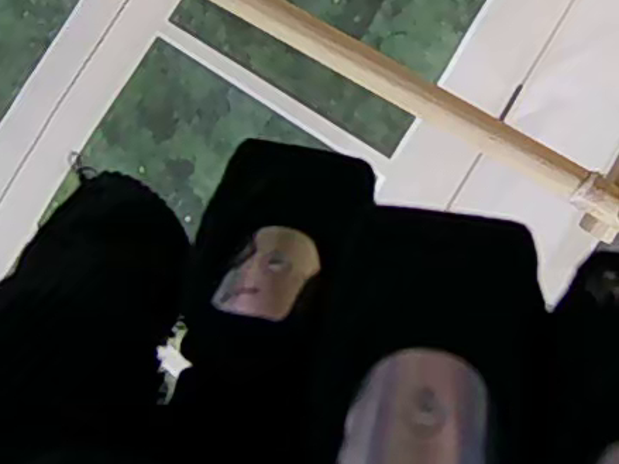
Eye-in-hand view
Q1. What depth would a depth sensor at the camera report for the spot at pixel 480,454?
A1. The camera is 0.081 meters from the spot at pixel 480,454.

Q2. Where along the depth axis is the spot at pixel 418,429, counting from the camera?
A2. I'd say 0.081 meters.

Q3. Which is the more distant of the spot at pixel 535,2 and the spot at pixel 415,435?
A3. I think the spot at pixel 535,2.

